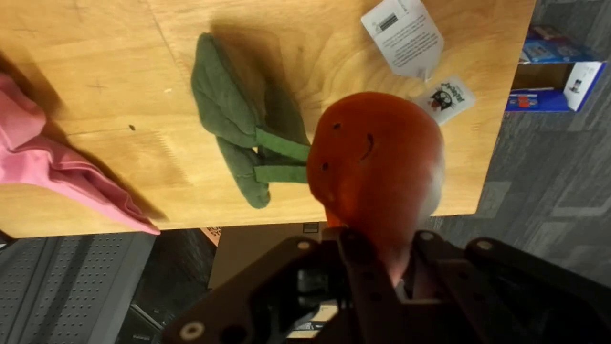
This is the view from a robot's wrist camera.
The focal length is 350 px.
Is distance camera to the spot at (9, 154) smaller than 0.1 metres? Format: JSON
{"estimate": false}
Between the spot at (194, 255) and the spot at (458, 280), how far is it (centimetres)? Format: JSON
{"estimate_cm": 173.2}
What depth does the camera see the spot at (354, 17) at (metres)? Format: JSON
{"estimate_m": 0.225}
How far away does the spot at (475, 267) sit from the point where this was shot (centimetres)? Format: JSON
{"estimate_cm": 10.3}
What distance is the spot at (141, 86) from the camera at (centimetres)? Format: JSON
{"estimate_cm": 26.8}
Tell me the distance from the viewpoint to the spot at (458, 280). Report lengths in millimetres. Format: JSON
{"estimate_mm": 95}
